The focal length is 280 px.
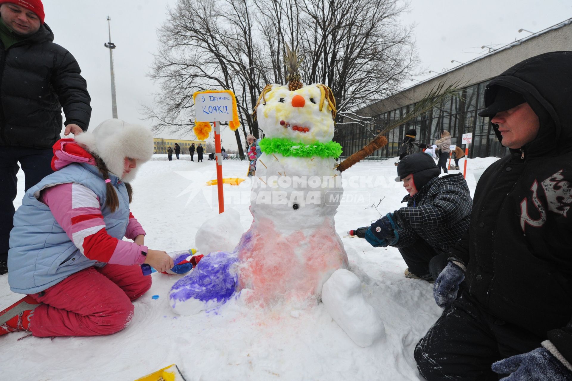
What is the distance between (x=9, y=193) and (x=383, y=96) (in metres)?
14.8

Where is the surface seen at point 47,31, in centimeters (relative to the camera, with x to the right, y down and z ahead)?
(-199, -132, 231)

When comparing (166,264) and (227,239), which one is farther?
(227,239)

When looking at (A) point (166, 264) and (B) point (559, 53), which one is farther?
(A) point (166, 264)

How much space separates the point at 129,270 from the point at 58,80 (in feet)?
5.59

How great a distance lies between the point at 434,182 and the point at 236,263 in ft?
5.35

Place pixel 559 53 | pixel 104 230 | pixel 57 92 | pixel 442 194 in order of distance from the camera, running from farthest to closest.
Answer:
pixel 57 92 > pixel 442 194 > pixel 104 230 > pixel 559 53

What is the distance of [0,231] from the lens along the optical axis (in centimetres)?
238

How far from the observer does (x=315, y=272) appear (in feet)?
6.04

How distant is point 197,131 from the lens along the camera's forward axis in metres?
5.16

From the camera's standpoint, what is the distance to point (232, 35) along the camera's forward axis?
16.2m

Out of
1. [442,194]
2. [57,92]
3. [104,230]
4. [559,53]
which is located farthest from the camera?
[57,92]

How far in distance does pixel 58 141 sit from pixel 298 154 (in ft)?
4.83

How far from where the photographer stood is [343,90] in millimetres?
16391

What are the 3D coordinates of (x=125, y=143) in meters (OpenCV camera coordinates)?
(-0.96, -0.28, 1.66)

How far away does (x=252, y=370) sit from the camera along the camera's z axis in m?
1.39

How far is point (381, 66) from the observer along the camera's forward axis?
14.1 m

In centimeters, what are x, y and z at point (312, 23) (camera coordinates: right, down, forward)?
(147, -908, 1506)

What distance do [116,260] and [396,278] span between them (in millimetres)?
2164

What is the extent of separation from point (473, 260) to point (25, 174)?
339 centimetres

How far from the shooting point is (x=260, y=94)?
2.06 meters

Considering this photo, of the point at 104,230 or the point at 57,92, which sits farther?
the point at 57,92

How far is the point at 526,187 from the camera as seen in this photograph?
4.02ft
